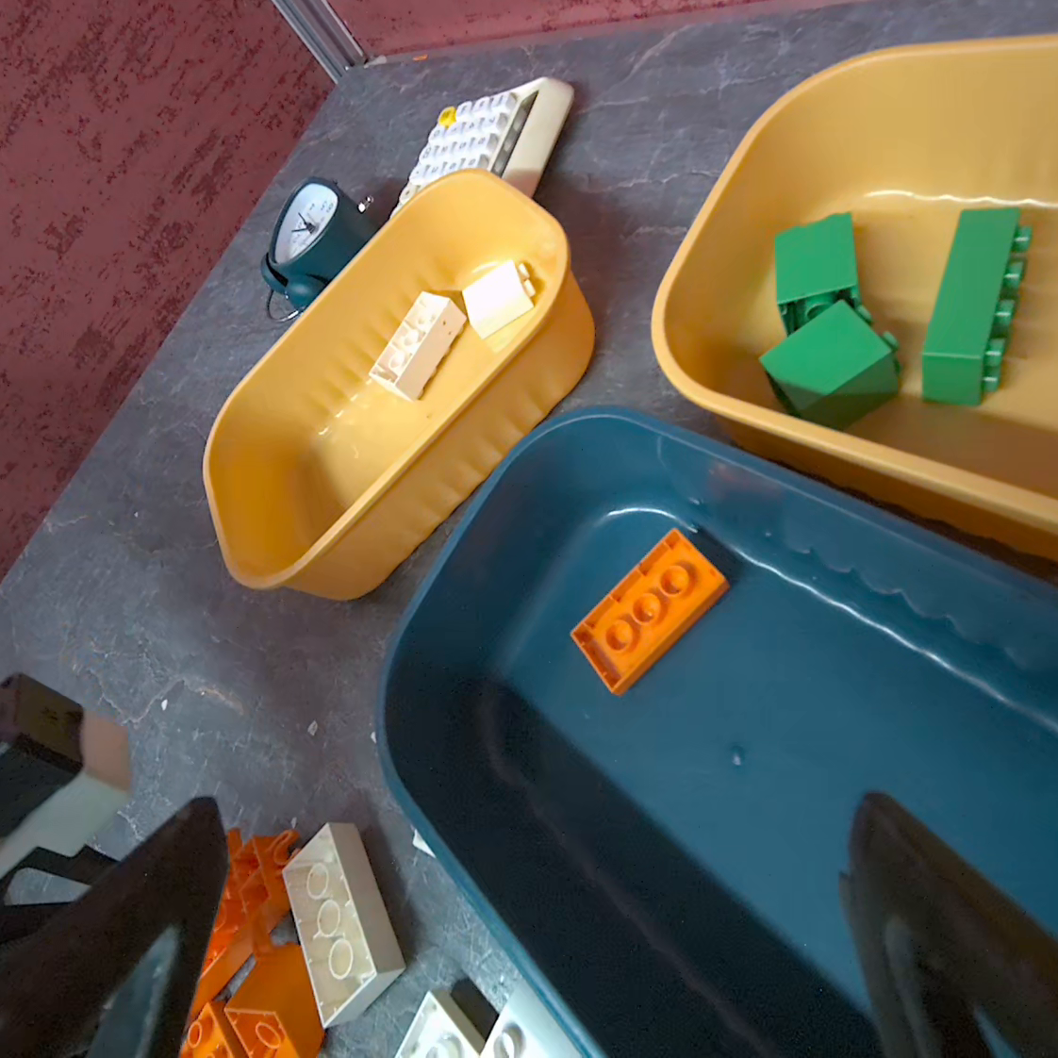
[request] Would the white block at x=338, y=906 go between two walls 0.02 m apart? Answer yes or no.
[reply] no
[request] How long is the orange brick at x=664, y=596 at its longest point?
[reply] roughly 0.065 m
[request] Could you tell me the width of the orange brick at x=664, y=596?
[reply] roughly 0.035 m
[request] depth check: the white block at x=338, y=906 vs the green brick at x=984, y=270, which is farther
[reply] the white block
